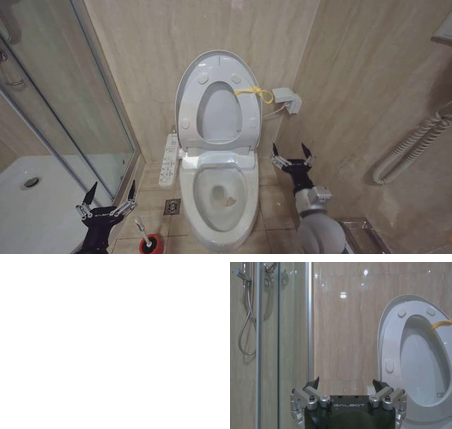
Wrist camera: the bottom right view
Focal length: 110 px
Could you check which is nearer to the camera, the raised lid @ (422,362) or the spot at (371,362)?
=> the raised lid @ (422,362)
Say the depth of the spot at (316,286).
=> 82.2 centimeters
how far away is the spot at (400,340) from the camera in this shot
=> 48.7 centimeters
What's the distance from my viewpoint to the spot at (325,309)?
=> 80.4 centimeters
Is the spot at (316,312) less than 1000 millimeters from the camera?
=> yep
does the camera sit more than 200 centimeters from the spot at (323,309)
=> nope
